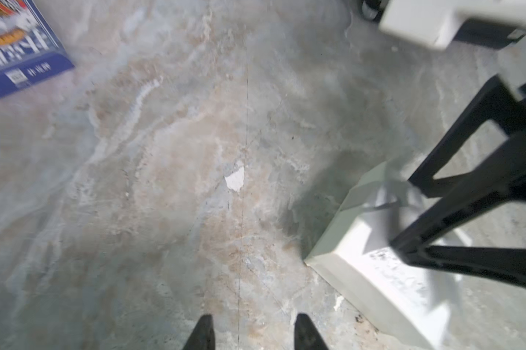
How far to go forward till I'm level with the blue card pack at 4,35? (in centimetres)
15.0 centimetres from the fingertips.

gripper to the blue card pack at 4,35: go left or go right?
The answer is left.

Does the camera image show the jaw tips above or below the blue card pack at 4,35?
The jaw tips appear below the blue card pack at 4,35 in the camera image.

